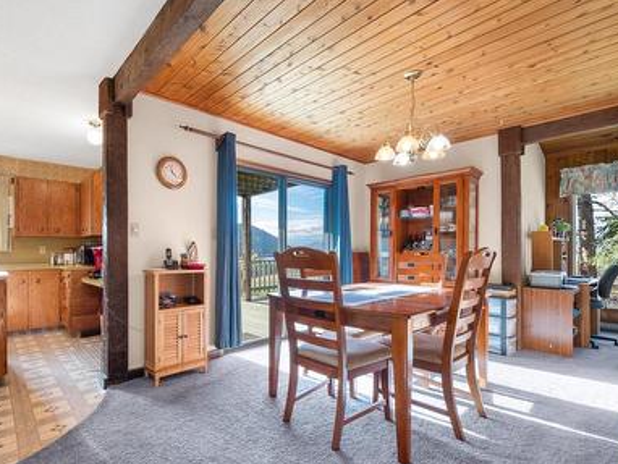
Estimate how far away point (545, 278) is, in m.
3.62
